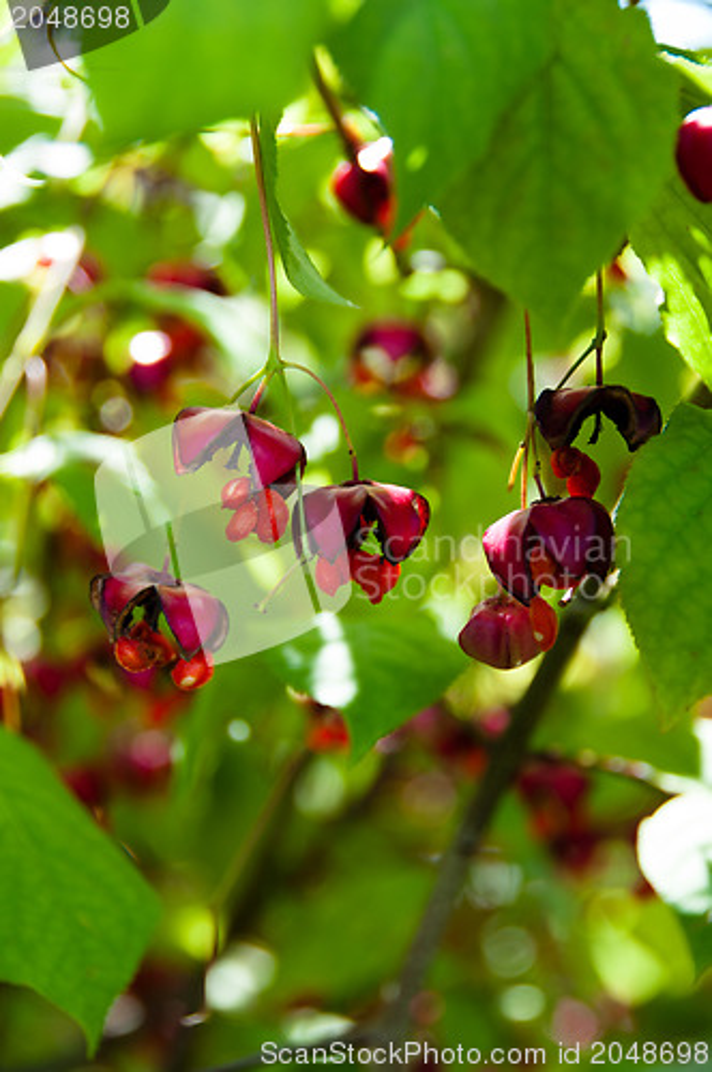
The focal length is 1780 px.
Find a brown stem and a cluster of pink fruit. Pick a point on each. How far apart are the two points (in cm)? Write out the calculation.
Brown stem: pixel (267, 236), depth ≈ 20.9 cm
Cluster of pink fruit: pixel (269, 524), depth ≈ 20.5 cm
Gap in the image plane ≈ 3.4 cm
Depth gap = 20.9 − 20.5 = 0.4 cm
Straight-line distance = √(gap in the image plane² + depth gap²) = √(3.4² + 0.4²) = 3.4 cm
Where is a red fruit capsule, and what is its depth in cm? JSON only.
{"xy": [509, 631], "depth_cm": 21.0}
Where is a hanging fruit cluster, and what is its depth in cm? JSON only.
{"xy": [554, 526], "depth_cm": 20.3}
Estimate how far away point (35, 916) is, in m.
0.241
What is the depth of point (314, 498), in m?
0.206
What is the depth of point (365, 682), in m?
0.237
